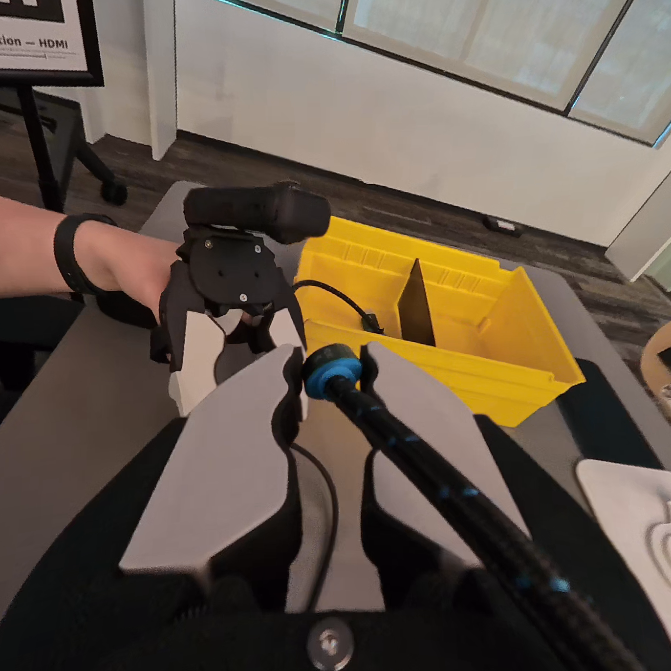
**Which is the far one, pixel (35, 443) or pixel (286, 172)?**
pixel (286, 172)

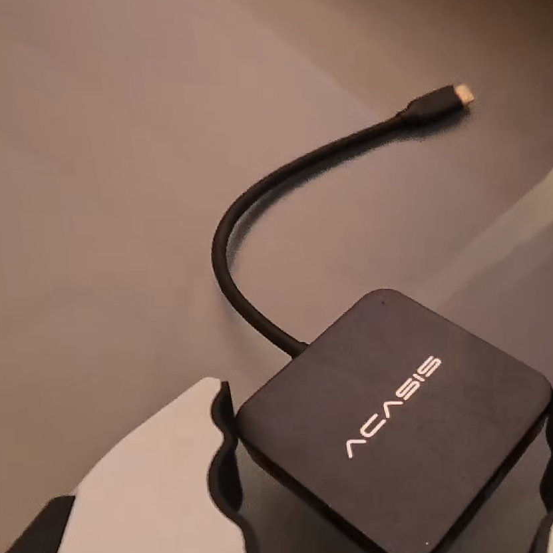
**Which is the far one, pixel (432, 351) or pixel (151, 64)?**
pixel (151, 64)

